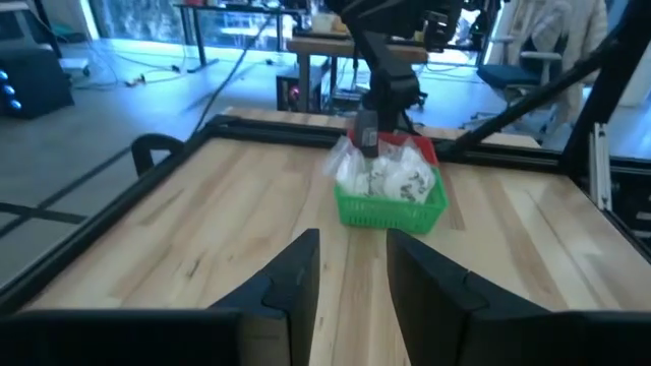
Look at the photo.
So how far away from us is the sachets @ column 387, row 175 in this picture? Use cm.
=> 45.9 cm.
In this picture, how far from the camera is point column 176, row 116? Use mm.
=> 3014 mm.
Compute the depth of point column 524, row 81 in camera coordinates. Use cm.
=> 254.8 cm.
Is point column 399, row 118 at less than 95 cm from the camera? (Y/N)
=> Y.
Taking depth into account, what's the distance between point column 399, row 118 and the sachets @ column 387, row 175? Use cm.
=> 21.8 cm.
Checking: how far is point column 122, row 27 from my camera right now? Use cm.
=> 458.9 cm.
